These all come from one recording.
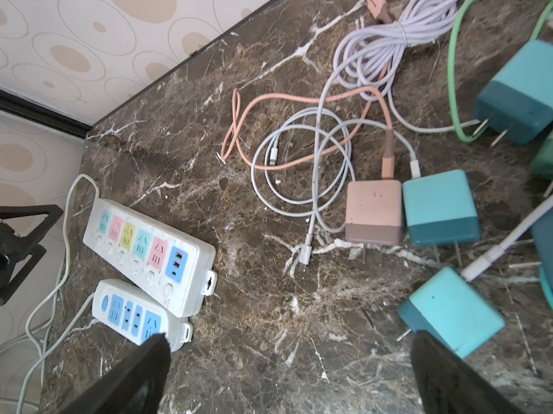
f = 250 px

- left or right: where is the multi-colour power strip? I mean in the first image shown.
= left
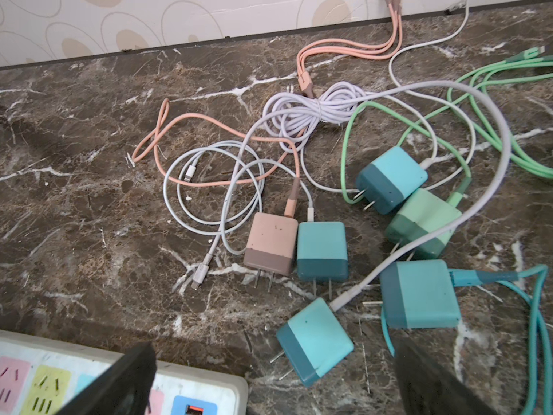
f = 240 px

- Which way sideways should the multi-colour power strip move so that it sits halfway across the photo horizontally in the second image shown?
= right
